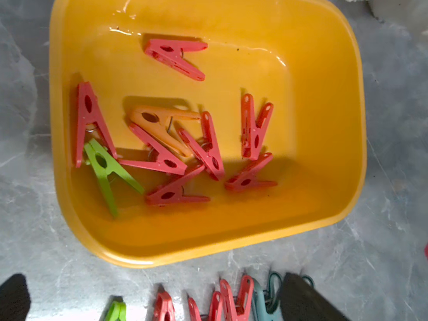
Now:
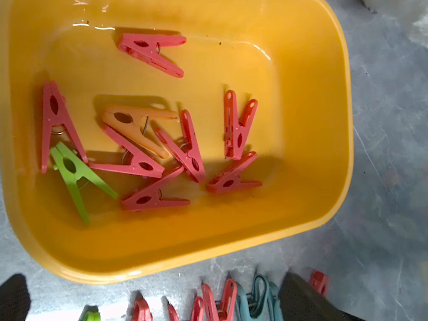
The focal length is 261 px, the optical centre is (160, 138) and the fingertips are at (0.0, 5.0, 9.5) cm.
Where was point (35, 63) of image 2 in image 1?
[72, 65]
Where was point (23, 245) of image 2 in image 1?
[70, 227]
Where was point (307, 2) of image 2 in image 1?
[321, 12]
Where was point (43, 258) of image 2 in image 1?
[87, 240]
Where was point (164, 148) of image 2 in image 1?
[186, 147]
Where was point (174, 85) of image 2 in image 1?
[196, 88]
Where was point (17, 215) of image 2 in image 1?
[67, 200]
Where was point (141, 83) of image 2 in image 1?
[166, 86]
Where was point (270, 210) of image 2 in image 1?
[285, 208]
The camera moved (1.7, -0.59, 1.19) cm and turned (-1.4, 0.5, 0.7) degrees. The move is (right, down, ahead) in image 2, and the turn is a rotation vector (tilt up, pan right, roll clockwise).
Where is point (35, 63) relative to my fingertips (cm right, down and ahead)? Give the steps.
In image 1: (72, 65)
Lens distortion: small
Corrected for the turn = (72, 65) rotated by (1.4, -0.5, -0.7) degrees = (68, 59)
Disparity in x = 68 − 35 = 33 px
Pixels from centre = 68 − 160 = -92 px
Depth = (focal length × move right − pixels from centre × move ahead) ÷ disparity = (261 × 1.7 − (-92) × 1.19) ÷ 33 = (443.7 − (-109.48)) ÷ 33 = 553.18 ÷ 33 = 16.8 cm
Right of the camera ≈ -8.0 cm
Down from the camera ≈ -4.6 cm
From the fingertips = (right, down, depth) − fingertips = (-8.0, -4.6, 16.8) − (0.0, 5.0, 9.5) = (-8.0, -9.6, 7.3) cm
Between the fingers? no
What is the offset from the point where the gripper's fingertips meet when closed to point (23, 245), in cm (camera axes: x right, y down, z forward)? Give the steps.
In image 1: (70, 227)
Lens distortion: small
Corrected for the turn = (70, 227) rotated by (1.4, -0.5, -0.7) degrees = (69, 221)
Disparity in x = 69 − 23 = 46 px
Pixels from centre = 69 − 160 = -91 px
Depth = (focal length × move right − pixels from centre × move ahead) ÷ disparity = (261 × 1.7 − (-91) × 1.19) ÷ 46 = (443.7 − (-108.29)) ÷ 46 = 551.99 ÷ 46 = 12.0 cm
Right of the camera ≈ -6.3 cm
Down from the camera ≈ 4.6 cm
From the fingertips = (right, down, depth) − fingertips = (-6.3, 4.6, 12.0) − (0.0, 5.0, 9.5) = (-6.3, -0.4, 2.5) cm
Between the fingers? no
